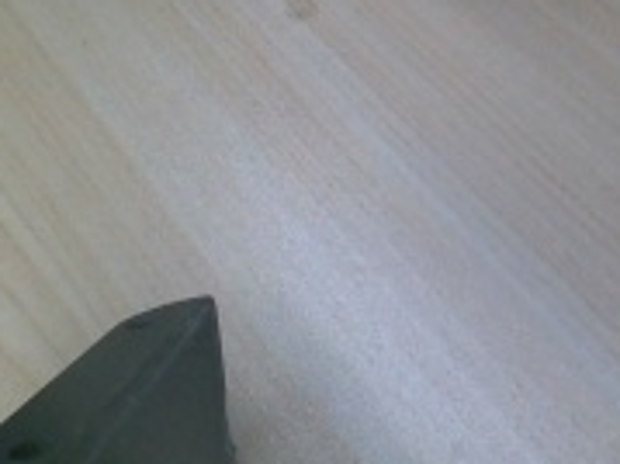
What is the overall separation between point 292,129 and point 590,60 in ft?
0.18

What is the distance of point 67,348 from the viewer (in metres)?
0.12

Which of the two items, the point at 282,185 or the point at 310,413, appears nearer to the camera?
the point at 310,413

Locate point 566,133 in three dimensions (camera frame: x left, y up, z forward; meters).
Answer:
(-0.043, 0.017, 0.122)

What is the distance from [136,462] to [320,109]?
7.7 cm

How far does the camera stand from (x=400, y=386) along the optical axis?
0.336ft

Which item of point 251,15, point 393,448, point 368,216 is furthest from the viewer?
point 251,15

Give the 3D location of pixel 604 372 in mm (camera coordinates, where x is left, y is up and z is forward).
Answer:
(-40, -19, 98)

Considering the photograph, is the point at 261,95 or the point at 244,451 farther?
the point at 261,95

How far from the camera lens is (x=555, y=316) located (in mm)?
104

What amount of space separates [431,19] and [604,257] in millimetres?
59

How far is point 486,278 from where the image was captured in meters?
0.11

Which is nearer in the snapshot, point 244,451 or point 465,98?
point 244,451

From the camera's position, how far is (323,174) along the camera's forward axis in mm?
126

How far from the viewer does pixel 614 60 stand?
129 mm

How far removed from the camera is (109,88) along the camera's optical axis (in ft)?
0.47

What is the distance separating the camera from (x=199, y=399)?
85 millimetres

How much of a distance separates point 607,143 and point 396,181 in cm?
3.5

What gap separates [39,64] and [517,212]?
0.300ft

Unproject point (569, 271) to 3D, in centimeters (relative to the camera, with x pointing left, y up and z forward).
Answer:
(-3.9, -0.6, 10.7)

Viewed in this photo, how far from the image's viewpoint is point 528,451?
94mm

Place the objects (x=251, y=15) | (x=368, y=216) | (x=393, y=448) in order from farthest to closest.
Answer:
(x=251, y=15) > (x=368, y=216) > (x=393, y=448)
